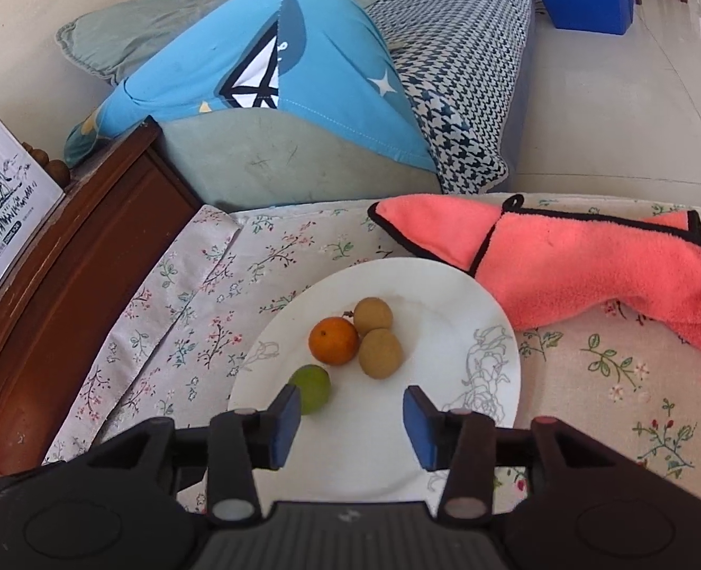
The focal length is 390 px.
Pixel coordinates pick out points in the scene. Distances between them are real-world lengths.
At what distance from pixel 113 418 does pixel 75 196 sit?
249 mm

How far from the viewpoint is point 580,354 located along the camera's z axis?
202 millimetres

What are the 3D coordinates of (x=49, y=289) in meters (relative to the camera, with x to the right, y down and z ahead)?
(-0.325, 0.001, 0.335)

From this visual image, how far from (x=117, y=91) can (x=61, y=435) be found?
43.6 cm

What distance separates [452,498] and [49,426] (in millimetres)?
460

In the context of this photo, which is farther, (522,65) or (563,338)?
(522,65)

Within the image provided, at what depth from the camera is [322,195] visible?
16.66 inches

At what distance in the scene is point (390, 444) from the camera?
0.215 meters

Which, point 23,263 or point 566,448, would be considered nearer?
point 566,448

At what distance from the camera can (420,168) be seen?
0.368 meters

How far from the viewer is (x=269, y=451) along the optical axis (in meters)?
0.087

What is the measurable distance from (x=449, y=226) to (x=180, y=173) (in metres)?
0.383

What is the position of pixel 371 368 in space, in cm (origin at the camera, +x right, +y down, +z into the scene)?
(1.3, 5.1, 23.7)

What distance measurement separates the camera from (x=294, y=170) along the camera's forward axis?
1.344ft

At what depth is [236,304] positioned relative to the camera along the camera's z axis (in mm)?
379

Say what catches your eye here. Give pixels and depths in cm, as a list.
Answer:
- pink towel (592,274): 18.8 cm
- dark wooden cabinet (63,274): 35.0 cm
- blue cushion (260,67): 30.7 cm
- white plate (433,294): 26.2 cm

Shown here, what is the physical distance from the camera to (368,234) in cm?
35.9

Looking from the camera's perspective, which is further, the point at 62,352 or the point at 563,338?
the point at 62,352
